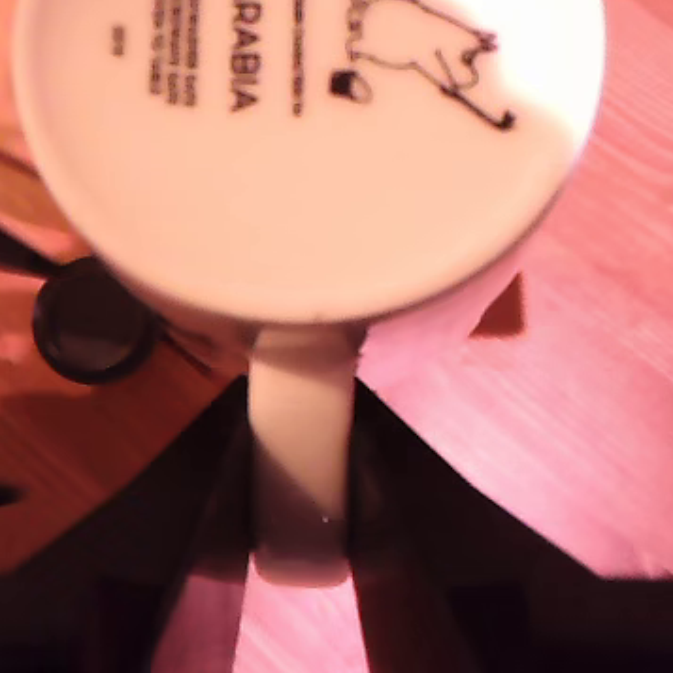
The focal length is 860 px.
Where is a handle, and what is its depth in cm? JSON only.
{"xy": [302, 366], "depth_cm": 10.5}
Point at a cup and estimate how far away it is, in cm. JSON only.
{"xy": [311, 36], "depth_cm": 9.2}
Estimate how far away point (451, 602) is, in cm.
7.3
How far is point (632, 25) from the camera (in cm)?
28.9
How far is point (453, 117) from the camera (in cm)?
8.7
